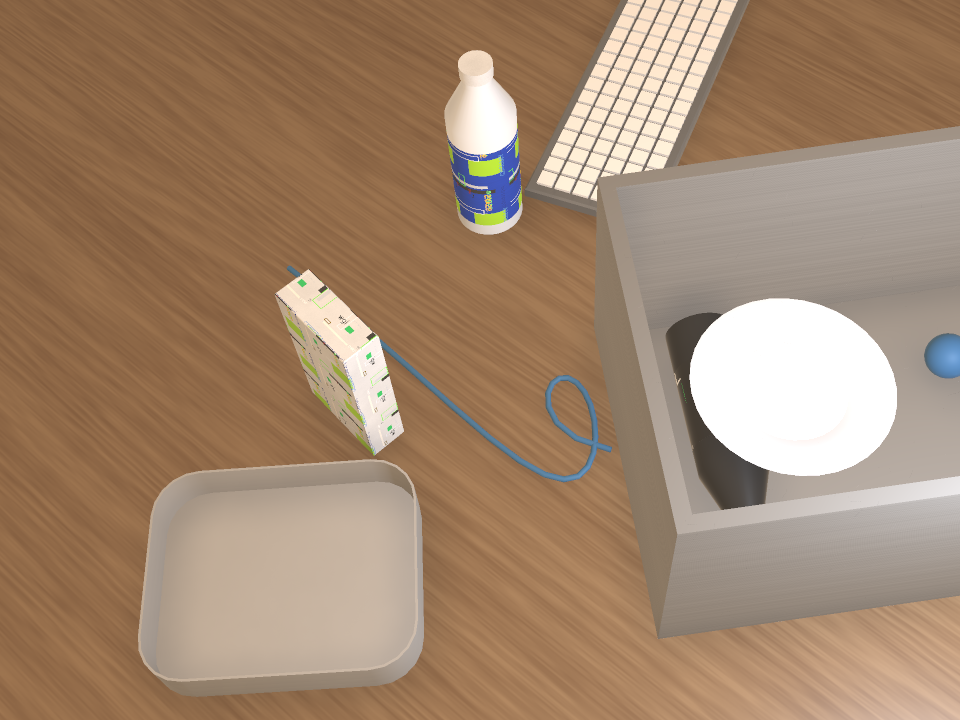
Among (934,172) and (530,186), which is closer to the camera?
(934,172)

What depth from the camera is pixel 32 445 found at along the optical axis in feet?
3.623

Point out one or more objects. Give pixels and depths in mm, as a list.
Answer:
- bottle (483, 148): 1079 mm
- tray (283, 579): 1018 mm

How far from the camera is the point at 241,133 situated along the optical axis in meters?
1.280

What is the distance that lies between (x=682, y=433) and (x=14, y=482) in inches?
23.59

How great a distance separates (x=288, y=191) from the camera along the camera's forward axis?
1.235 metres

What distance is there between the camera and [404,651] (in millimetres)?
938

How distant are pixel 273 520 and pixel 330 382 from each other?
0.134 metres

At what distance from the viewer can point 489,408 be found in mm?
1091

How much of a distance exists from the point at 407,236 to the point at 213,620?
0.417 meters

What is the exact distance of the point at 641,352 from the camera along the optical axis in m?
0.855

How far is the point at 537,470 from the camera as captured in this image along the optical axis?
1051 mm

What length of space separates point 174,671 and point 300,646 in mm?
104

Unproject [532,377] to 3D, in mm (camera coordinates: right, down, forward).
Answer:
(48, 16, 1104)

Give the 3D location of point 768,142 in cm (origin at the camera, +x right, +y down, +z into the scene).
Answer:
(29.3, -22.1, 122.4)

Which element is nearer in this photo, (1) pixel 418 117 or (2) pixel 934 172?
(2) pixel 934 172

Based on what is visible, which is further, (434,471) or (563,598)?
(434,471)

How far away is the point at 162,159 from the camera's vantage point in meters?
1.269
